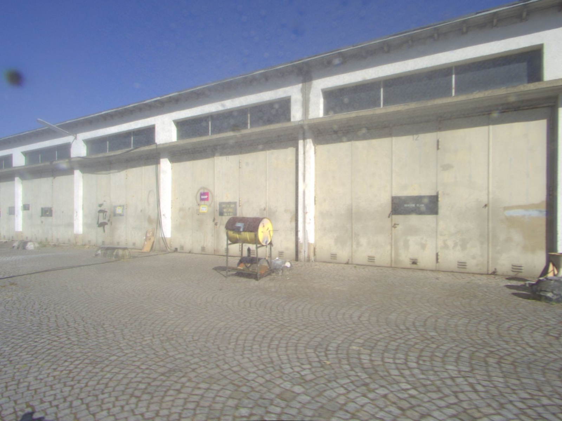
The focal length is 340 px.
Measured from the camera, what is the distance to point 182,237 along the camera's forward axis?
12.8 m

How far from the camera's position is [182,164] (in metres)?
12.9

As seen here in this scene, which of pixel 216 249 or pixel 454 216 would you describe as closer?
pixel 454 216

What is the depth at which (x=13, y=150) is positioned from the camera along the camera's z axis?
771 inches

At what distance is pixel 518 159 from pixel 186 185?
10154 millimetres

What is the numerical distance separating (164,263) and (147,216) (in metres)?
4.27

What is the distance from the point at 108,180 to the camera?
15.2 m

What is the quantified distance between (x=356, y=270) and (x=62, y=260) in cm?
888

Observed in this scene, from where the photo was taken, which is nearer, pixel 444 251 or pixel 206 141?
pixel 444 251

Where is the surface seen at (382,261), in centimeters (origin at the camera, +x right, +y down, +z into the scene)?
(265, 129, 906)

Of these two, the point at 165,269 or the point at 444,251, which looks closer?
the point at 444,251

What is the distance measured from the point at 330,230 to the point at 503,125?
4704 millimetres

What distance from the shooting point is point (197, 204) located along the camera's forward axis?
40.9 ft

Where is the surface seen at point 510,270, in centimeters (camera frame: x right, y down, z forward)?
(503, 126, 763)

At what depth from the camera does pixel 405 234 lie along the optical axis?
879 centimetres

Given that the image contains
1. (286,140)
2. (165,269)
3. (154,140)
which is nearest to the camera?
(165,269)

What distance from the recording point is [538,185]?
746cm

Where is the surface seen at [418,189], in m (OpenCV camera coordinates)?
(3.42, -0.49, 8.67)

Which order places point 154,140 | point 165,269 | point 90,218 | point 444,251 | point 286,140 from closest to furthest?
point 444,251
point 165,269
point 286,140
point 154,140
point 90,218

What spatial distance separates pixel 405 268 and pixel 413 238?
75 centimetres

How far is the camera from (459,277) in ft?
25.8

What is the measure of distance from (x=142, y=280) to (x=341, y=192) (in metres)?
5.56

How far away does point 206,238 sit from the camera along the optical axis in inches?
479
